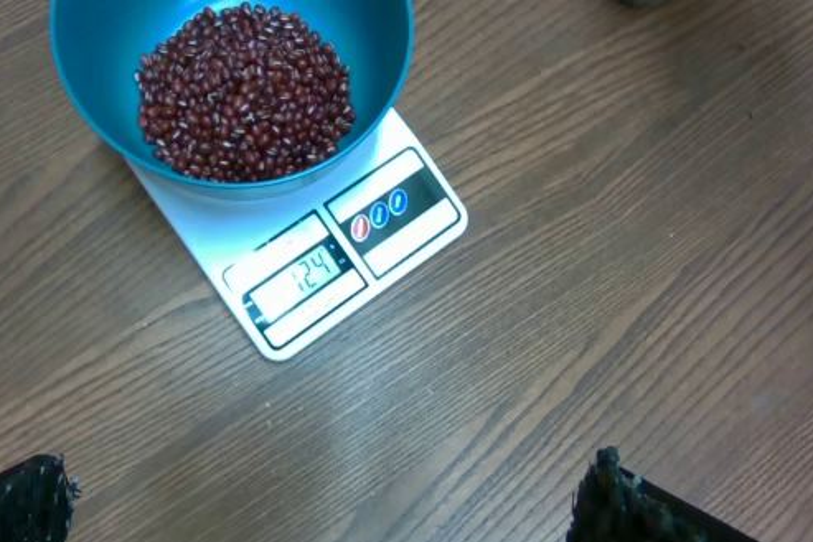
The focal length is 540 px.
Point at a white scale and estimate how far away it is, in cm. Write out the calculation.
Pixel: (322, 262)
Edges: (201, 267), (406, 125)
Apparent span = sqrt((406 - 201)^2 + (267 - 125)^2) = 249 px
True span ≈ 15.1 cm
Depth = focal length * true span / apparent span = 540 * 15.1 / 249 = 32.7 cm
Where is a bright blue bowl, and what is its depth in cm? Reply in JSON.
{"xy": [230, 91], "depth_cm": 28.9}
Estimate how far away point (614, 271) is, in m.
0.35
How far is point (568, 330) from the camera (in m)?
0.34
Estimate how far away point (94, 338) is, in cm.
31.7
